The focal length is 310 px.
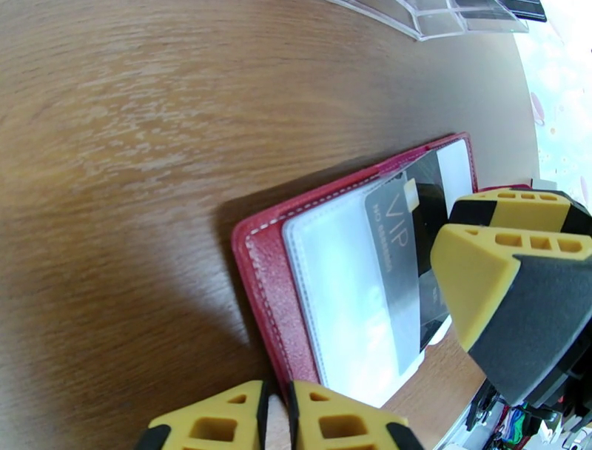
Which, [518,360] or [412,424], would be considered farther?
[412,424]

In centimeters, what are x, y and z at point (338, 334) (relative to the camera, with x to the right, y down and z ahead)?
(1.8, 3.2, 9.5)

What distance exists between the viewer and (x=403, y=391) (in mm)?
145

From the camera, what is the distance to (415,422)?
0.17m

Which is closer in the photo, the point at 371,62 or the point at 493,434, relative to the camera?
the point at 371,62

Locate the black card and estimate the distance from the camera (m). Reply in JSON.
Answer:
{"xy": [403, 266], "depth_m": 0.112}

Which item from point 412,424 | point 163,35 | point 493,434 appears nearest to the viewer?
point 163,35

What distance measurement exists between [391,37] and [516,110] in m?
0.29

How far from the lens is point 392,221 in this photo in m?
0.11

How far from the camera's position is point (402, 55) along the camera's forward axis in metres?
0.12

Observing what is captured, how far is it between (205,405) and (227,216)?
0.05m

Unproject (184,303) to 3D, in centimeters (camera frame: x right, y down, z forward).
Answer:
(-2.4, 1.7, 7.4)

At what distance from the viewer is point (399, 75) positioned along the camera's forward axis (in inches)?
4.51

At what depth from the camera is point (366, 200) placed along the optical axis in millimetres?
99

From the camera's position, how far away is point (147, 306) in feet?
0.22

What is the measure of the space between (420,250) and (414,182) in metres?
0.03

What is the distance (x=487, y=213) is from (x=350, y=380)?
90 mm

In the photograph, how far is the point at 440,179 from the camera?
12.8 cm
